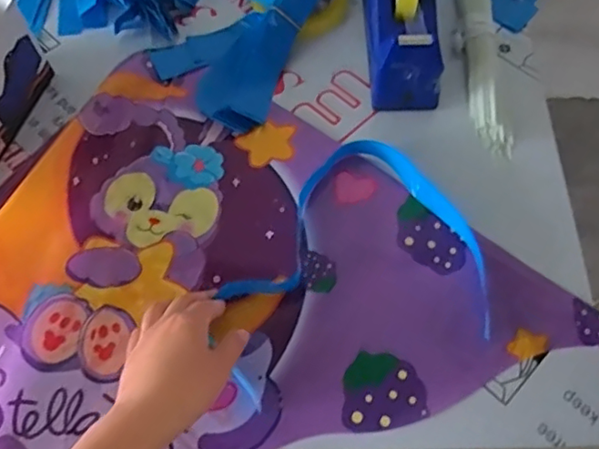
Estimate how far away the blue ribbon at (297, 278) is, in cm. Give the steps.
Endpoints: (217, 298), (467, 223)
Real span ≈ 24.7 cm
Apparent span = sqrt((467 - 217)^2 + (298 - 223)^2) = 261 px
Focal length ≈ 590 px
Distance from the camera = focal length * real span / apparent span = 590 * 24.7 / 261 = 55.8 cm
